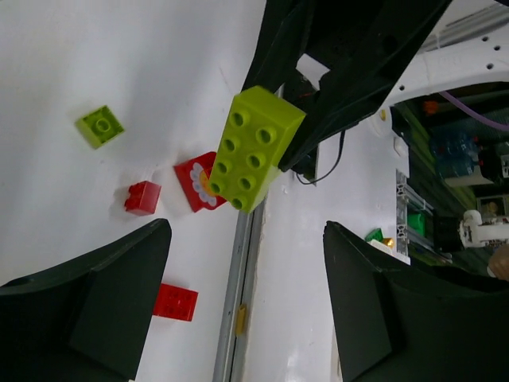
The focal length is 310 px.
In a selfie-style mirrored version of this photo, is the green brick @ (x=99, y=126) on the left side? Answer: no
In a camera frame with z pointing forward, is the z-offset from the yellow-green brick @ (x=264, y=122) to the green brick @ (x=99, y=126) negative or positive? Answer: positive
Which would a tape measure from the camera show a bigger reading for, the green brick @ (x=99, y=126) or the yellow-green brick @ (x=264, y=122)? Answer: the green brick
Which direction, left or right, should a viewer glance to move from the green brick @ (x=99, y=126) over to the yellow-green brick @ (x=264, y=122) in this picture? Answer: right
